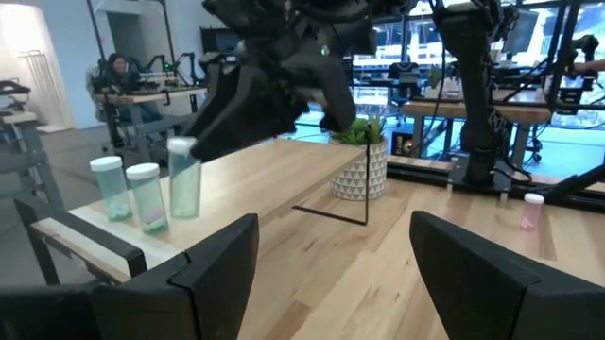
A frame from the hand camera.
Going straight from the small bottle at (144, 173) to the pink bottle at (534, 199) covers 60 cm.
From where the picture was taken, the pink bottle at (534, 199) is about 53 cm away.
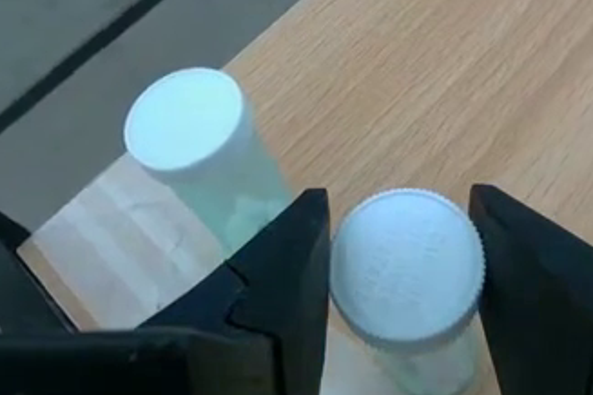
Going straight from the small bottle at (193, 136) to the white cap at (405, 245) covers 5 cm.
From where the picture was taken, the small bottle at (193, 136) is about 12 cm away.
